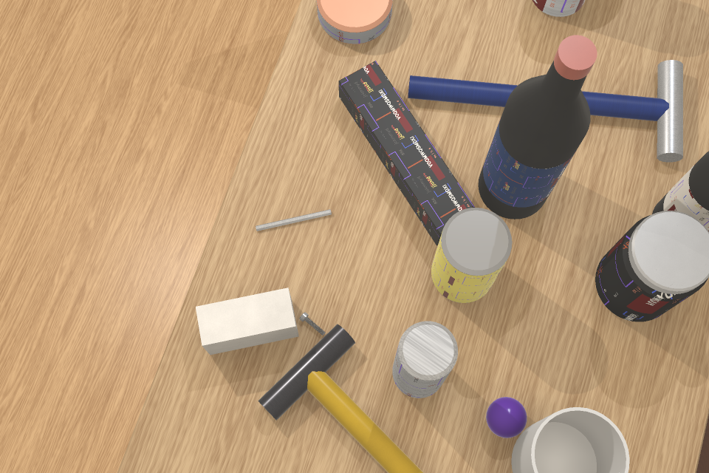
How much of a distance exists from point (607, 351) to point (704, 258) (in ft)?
0.509

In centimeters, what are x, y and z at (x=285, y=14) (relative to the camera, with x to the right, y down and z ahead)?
(-14.3, -46.1, 193.4)

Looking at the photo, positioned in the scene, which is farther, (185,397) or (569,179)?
(569,179)

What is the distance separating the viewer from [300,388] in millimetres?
920

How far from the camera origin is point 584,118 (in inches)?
31.81

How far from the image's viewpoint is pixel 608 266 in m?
0.922

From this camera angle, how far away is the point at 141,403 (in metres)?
1.702

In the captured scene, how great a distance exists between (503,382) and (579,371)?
0.079m

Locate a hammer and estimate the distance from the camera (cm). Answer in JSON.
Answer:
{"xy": [598, 103], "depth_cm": 100.8}

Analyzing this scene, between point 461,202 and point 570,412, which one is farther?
point 461,202

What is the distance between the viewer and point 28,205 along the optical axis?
1811mm

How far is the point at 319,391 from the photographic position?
918 mm

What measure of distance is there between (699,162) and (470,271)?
0.237m

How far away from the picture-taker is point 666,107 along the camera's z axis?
3.301ft

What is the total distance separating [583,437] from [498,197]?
25.5 centimetres

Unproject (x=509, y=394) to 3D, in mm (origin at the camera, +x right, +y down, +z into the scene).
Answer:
(157, 160, 942)

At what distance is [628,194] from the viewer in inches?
39.53

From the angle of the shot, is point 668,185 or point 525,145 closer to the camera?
point 525,145
